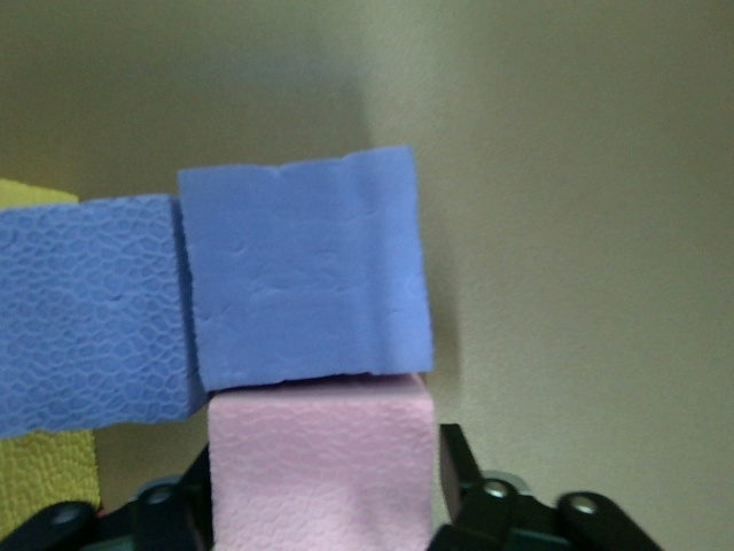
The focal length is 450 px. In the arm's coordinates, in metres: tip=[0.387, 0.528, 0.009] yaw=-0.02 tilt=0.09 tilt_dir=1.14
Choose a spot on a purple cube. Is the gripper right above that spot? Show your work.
Purple cube: pixel (304, 269)
Going straight down, the gripper lands at: (340, 439)
Error right in the picture ≈ -0.007 m
Error up in the picture ≈ 0.064 m
Picture right, in the arm's axes = (cos(yaw), sin(yaw)) = (cos(-0.02), sin(-0.02)) = (1.000, -0.020)
Picture up, in the arm's axes = (-sin(yaw), cos(yaw)) = (0.020, 1.000)
Move = error right × picture right + error up × picture up = -0.007 × (1.000, -0.020) + 0.064 × (0.020, 1.000) = (-0.006, 0.064) m
New position = tip + move = (0.387, 0.528) + (-0.006, 0.064) = (0.381, 0.592) m
Distance to move = √((-0.006)² + 0.064²) = 0.064 m
Lined up (within 0.02 m)? 0.064 ≥ 0.02, so no
